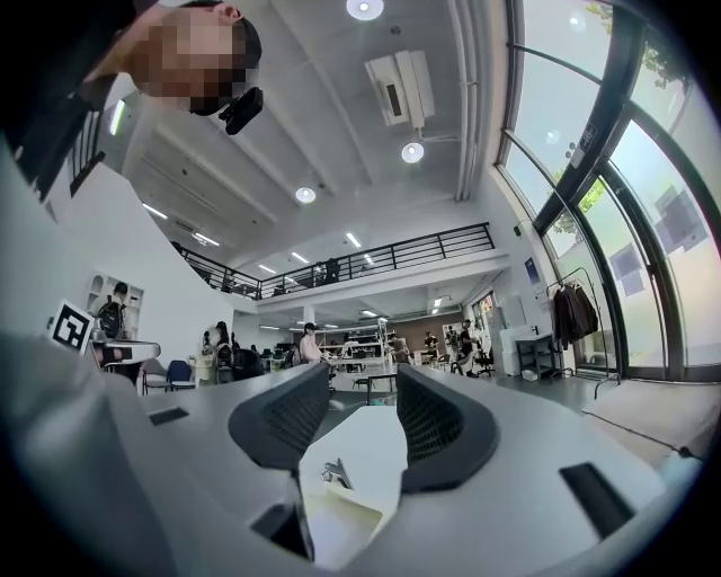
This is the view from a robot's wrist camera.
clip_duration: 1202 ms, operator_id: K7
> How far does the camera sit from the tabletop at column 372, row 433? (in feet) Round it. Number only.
2
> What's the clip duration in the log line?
1202 ms
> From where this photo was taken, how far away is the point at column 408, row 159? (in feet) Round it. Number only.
11
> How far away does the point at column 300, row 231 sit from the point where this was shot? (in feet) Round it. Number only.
20
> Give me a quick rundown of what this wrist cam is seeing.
Fisheye view of a big, bright indoor workspace with a railed upper level, and several people and desks in the background. Two dark textured gripper fingers are in front, with a white surface and a small metallic item visible between them. Tall glass doors and a rack of dark clothes are on the right, and a person with a blurred face leans in at top left.
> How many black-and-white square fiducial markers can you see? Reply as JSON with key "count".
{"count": 1}
